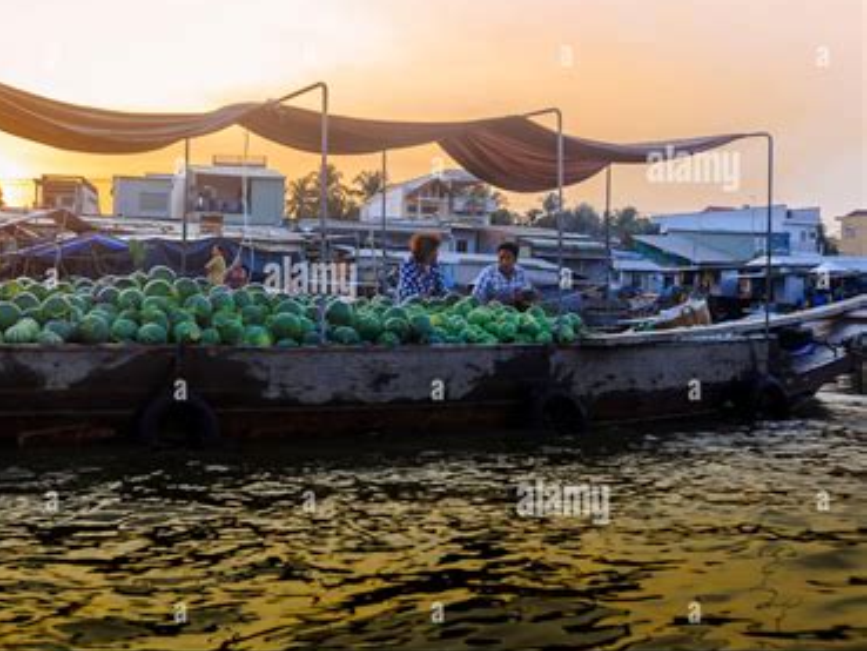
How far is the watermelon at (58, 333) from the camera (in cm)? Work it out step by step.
Edge pixels: (41, 331), (75, 331)
Physical size ≈ 29.7 cm
Size in pixels = 75 - 41 = 34 px
Focal length ≈ 990 px
Distance = focal length * physical size / size in pixels = 990 * 29.7 / 34 = 864.8 cm
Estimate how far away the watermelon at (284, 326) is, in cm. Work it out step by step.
Edge pixels: (269, 326), (302, 326)
Physical size ≈ 30.5 cm
Size in pixels = 302 - 269 = 33 px
Distance = focal length * physical size / size in pixels = 990 * 30.5 / 33 = 915.0 cm
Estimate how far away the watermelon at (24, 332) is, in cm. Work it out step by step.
Edge pixels: (5, 330), (40, 330)
Physical size ≈ 29.4 cm
Size in pixels = 40 - 5 = 35 px
Distance = focal length * physical size / size in pixels = 990 * 29.4 / 35 = 831.6 cm
